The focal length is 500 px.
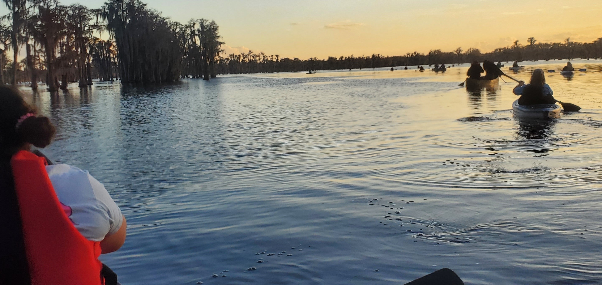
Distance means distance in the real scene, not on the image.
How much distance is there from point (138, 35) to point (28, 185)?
261 ft

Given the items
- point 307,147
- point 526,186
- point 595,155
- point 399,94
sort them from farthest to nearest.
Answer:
point 399,94, point 307,147, point 595,155, point 526,186

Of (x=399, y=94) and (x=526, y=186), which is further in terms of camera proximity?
(x=399, y=94)

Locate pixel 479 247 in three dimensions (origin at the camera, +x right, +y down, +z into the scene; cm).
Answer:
(189, 111, 519)

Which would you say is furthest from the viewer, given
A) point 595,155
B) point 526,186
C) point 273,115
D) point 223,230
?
point 273,115

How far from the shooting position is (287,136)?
14793 millimetres

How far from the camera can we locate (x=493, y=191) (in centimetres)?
744

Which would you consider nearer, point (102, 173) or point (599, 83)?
point (102, 173)

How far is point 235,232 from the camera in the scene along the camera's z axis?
6.18m

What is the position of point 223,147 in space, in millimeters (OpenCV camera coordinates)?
(-2046, 115, 13286)

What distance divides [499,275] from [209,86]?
62.4 meters

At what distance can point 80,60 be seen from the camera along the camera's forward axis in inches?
2543

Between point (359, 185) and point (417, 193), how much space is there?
1.11 meters

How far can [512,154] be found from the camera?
10.3m

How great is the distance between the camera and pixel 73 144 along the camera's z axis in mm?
14539

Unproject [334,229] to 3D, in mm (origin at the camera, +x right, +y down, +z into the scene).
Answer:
(420, 1066, 6113)

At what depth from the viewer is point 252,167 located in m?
10.3

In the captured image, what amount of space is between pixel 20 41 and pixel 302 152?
54833 mm

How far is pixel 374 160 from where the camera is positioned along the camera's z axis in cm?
1040

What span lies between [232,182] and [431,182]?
11.5 feet

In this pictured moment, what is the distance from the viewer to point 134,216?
7.16 metres

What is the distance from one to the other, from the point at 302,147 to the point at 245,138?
8.96 feet

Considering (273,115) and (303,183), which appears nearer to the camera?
(303,183)
